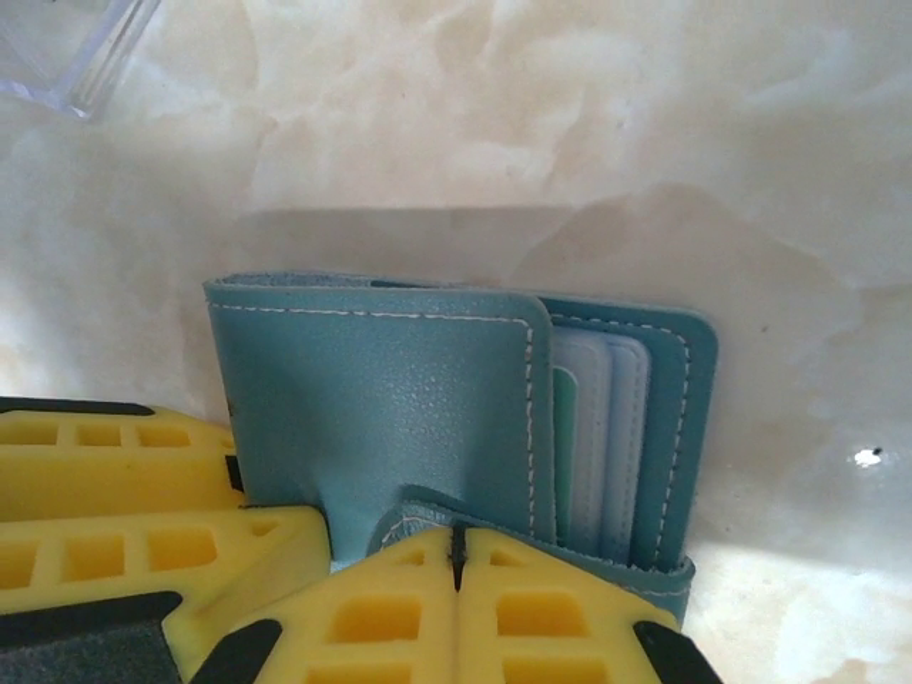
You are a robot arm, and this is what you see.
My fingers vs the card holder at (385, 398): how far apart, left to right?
Maybe 0.012 meters left.
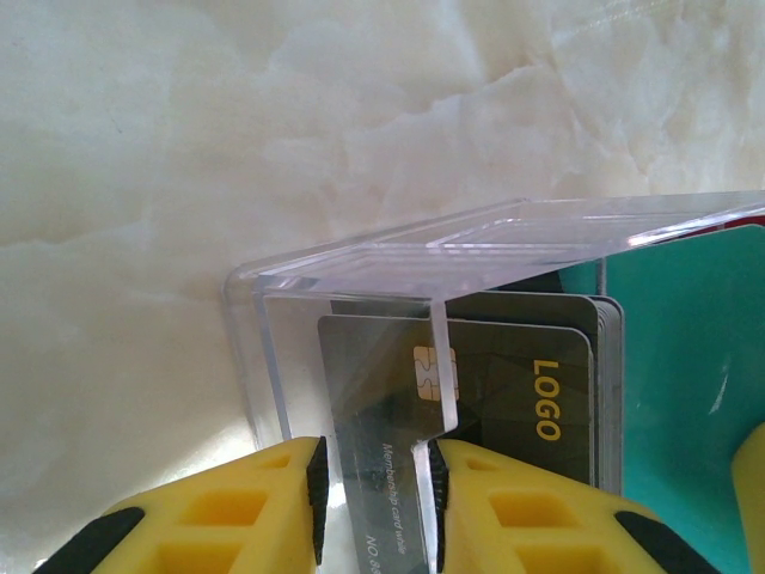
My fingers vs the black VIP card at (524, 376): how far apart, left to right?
Maybe 0.024 meters right.
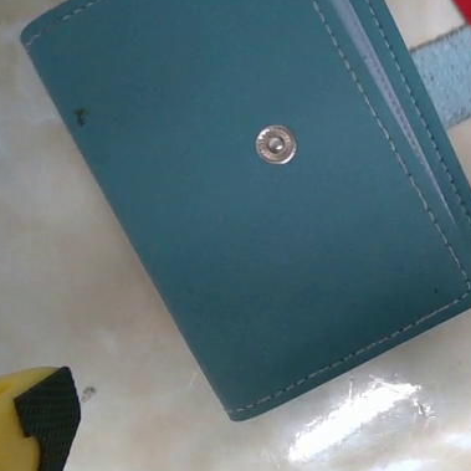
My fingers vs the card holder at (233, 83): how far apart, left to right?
Maybe 0.016 meters left.
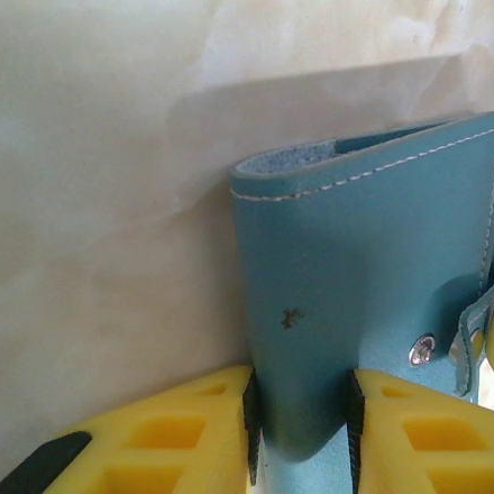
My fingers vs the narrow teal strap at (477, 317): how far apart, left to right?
Maybe 0.040 meters right.
